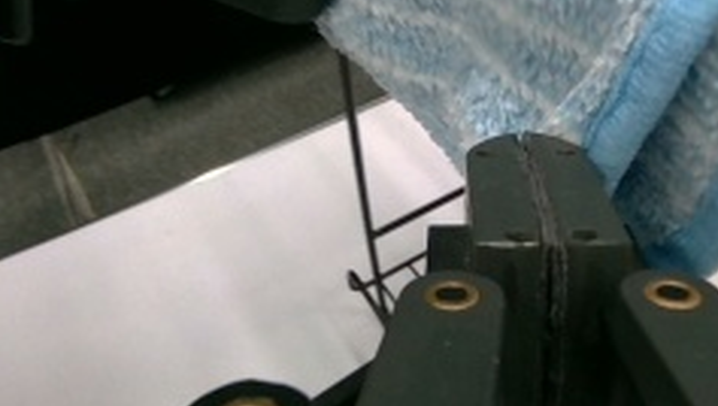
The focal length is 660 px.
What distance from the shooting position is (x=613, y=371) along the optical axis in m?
0.08

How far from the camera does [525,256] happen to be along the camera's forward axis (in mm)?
77

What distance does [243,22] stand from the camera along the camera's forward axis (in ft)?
5.04

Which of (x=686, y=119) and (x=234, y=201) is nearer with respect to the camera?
(x=686, y=119)

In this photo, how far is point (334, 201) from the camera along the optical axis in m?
0.44

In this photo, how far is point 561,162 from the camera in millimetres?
93

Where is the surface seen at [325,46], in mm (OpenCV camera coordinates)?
(-82, -398, 1684)

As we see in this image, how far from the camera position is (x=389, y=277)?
0.39 metres

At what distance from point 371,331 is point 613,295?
0.997ft

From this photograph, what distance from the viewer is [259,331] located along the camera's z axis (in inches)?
14.93

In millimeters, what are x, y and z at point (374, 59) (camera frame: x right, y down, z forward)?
(4, -36, 163)

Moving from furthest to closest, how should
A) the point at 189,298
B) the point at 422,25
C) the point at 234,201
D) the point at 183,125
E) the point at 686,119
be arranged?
the point at 183,125, the point at 234,201, the point at 189,298, the point at 422,25, the point at 686,119

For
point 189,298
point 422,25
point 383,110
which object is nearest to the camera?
point 422,25

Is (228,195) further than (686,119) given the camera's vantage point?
Yes

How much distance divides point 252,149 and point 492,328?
1.41 metres

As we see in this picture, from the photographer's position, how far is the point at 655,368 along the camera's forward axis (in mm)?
59

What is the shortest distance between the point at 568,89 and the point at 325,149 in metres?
0.37

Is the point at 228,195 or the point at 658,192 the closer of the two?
the point at 658,192

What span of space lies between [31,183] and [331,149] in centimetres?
114.0

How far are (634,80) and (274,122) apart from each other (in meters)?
1.43

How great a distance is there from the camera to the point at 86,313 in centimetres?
40.3

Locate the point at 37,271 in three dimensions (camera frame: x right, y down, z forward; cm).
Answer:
(-18.7, 3.9, 42.6)

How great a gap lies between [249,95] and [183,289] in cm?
121.8
